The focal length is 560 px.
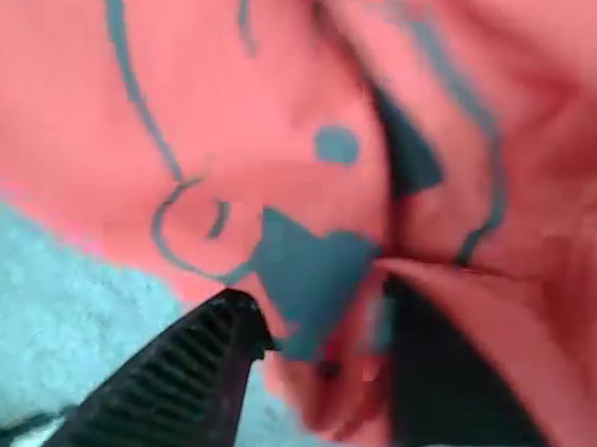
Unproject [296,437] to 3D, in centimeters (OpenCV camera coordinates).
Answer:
(-0.1, 8.1, 21.5)

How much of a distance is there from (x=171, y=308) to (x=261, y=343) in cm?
6.8

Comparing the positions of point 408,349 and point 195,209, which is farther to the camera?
point 195,209

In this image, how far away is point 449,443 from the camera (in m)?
0.082

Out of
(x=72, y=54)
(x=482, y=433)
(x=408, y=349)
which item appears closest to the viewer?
(x=482, y=433)

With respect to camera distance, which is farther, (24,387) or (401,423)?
(24,387)

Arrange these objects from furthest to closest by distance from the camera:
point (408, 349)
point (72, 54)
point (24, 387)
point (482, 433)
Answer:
point (24, 387), point (72, 54), point (408, 349), point (482, 433)

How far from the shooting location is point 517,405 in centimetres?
8.9

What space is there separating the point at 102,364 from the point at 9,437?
0.078 m

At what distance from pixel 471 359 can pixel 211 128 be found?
7.7 centimetres

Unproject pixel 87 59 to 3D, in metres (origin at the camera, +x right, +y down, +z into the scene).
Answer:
(-0.049, -0.038, 0.133)

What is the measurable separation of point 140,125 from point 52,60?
0.024 m

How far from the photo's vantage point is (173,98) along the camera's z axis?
0.133 meters

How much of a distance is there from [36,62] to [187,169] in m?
0.043

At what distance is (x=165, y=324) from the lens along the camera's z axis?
0.190m

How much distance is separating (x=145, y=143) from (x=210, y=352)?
2.42 inches

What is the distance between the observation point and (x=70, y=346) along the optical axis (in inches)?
8.13

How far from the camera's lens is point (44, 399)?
0.230 metres

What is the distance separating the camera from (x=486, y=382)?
94 millimetres

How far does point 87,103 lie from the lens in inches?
5.50

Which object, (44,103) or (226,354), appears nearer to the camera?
(226,354)

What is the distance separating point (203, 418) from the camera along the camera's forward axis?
9.0 cm

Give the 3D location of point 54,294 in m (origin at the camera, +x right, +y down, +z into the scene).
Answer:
(-0.081, 0.024, 0.192)
